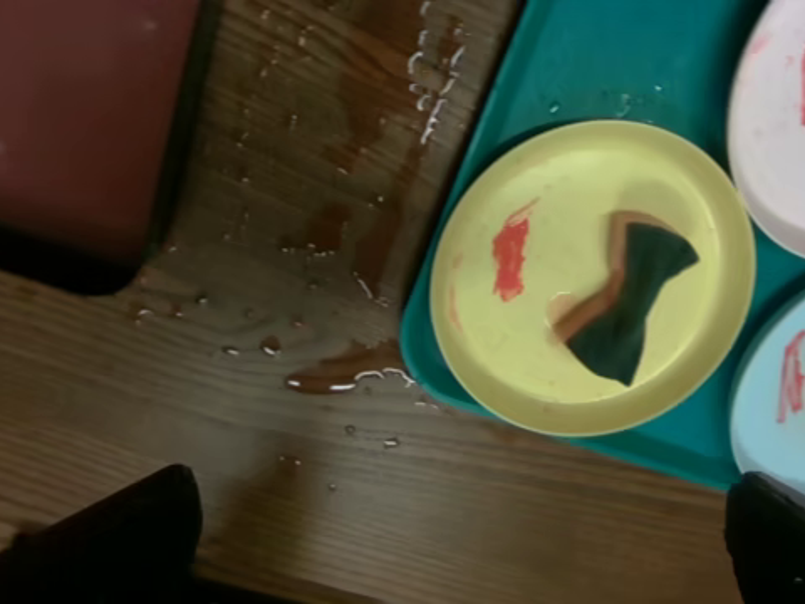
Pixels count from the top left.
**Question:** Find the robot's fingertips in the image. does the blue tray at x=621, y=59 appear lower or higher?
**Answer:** In the image, the blue tray at x=621, y=59 appears higher than the robot's fingertips.

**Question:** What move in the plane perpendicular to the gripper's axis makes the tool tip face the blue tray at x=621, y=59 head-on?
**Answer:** The move is 3.3 inches right and 2.4 inches up.

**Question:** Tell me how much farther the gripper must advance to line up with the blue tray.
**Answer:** 9.6 inches more.

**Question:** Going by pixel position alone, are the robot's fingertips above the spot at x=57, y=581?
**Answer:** Yes.

